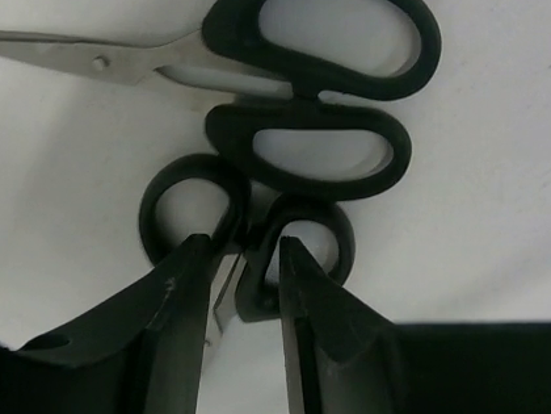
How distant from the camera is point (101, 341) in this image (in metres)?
0.074

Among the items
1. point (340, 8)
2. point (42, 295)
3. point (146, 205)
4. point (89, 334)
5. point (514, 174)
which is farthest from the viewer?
point (42, 295)

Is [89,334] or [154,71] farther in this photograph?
[154,71]

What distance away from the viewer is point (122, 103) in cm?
13.5

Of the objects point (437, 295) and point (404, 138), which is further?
point (437, 295)

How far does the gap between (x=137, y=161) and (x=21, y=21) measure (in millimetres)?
47

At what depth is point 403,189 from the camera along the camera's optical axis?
0.456 ft

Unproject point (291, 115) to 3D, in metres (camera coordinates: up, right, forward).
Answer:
(0.022, 0.004, 0.123)

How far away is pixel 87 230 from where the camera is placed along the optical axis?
17.2 centimetres

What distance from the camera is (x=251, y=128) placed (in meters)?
0.127

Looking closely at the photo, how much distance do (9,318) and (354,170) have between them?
0.559 ft

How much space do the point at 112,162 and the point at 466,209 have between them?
3.99 inches

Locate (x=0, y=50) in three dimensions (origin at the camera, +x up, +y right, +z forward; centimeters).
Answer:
(4.1, -7.2, 13.0)

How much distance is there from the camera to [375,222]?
148 millimetres

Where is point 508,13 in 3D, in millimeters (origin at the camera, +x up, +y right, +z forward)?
(40, 48, 105)

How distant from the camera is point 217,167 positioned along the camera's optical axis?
5.49 inches

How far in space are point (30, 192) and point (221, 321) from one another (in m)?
0.080

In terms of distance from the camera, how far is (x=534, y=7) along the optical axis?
103 mm

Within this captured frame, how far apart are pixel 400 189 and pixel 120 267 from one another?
0.336 feet

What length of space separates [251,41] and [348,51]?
0.022 metres

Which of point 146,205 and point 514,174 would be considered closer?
point 514,174

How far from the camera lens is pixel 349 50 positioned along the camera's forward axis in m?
0.115

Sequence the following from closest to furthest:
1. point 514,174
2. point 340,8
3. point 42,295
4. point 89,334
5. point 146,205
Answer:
point 89,334, point 340,8, point 514,174, point 146,205, point 42,295
